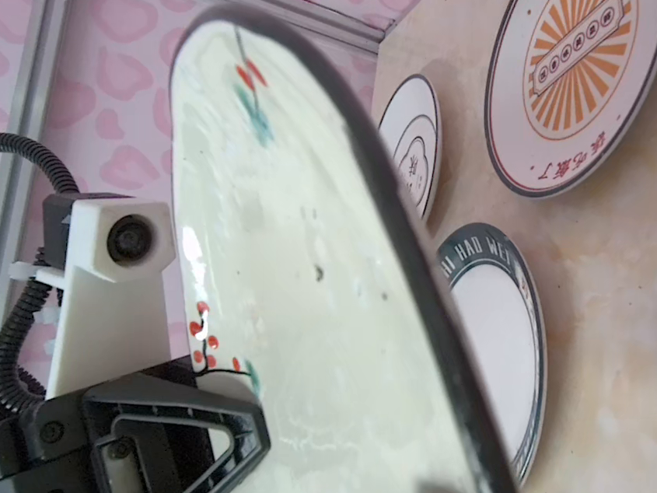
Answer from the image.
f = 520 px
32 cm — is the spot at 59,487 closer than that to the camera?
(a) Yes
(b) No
a
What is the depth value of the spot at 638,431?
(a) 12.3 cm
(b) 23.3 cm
b
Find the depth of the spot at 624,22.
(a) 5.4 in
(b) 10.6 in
b
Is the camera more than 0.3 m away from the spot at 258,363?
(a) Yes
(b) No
b
